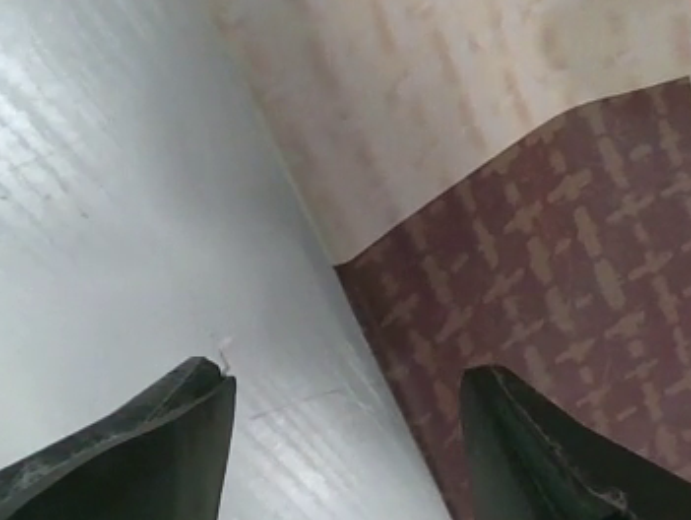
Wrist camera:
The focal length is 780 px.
Question: what is distance of the surface at (298, 30) to the camera
(1) 14.1 centimeters
(2) 9.0 centimeters
Answer: 1

Question: In this picture, how far from the camera is the surface at (569, 10)?
(1) 3.3 centimeters
(2) 1.6 centimeters
(3) 14.7 centimeters
(4) 6.9 centimeters
Answer: 3

Question: Where along the depth axis is the surface at (371, 264), counting from the camera?
(1) 32.5 centimeters
(2) 23.1 centimeters
(3) 16.4 centimeters
Answer: 3

Question: Q: distance between the surface at (186, 507) and the surface at (371, 264)?
(1) 12.6 centimeters
(2) 6.9 centimeters
(3) 23.2 centimeters
Answer: 2

Question: Please compute the straight-line distance between the surface at (298, 30) and the surface at (670, 501).
(1) 10.0 centimeters
(2) 19.4 centimeters
Answer: 1

Question: how far apart the surface at (632, 77) and the surface at (569, 10)
Answer: 2.0 centimeters.

Question: Which one's further back, the surface at (186, 507) or the surface at (670, 501)?
(1) the surface at (186, 507)
(2) the surface at (670, 501)
Answer: 1

Question: In terms of distance from the camera, does the surface at (414, 428) exceed the surface at (632, 77)?
(1) No
(2) Yes
Answer: 2

